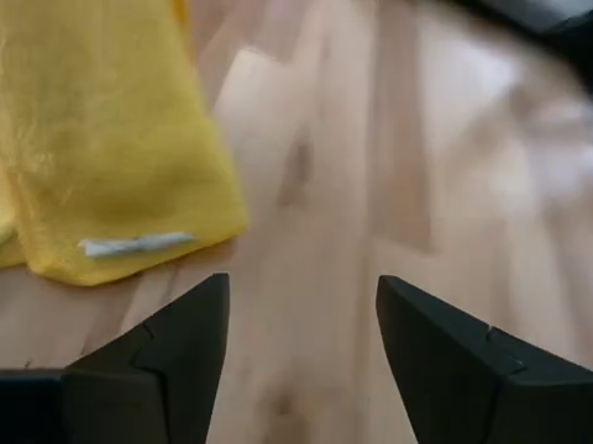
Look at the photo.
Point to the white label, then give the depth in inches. (137, 244), 5.8 in
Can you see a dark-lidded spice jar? No.
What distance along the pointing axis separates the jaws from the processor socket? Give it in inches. Not in the image.
